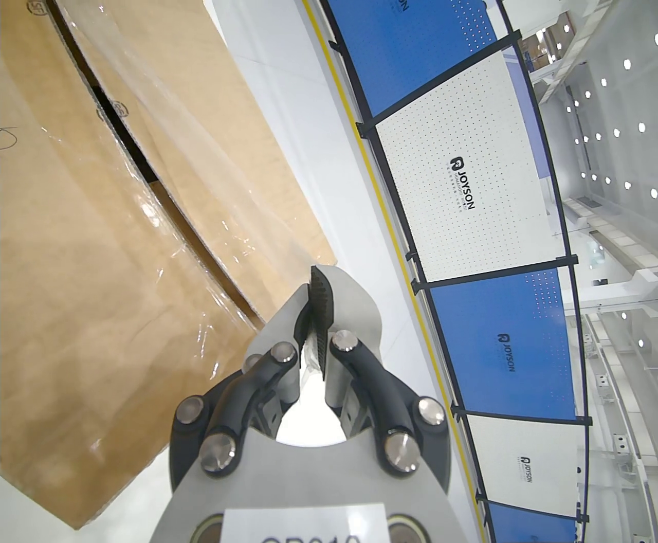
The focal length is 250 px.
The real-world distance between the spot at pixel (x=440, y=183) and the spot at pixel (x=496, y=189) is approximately 0.40 meters.
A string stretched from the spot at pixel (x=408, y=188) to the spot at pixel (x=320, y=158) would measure 0.94 meters.
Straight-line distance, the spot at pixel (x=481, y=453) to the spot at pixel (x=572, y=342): 1.58 meters.
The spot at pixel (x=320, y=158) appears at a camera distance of 1.55 meters.
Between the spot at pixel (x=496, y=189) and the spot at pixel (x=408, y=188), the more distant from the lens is the spot at pixel (x=408, y=188).
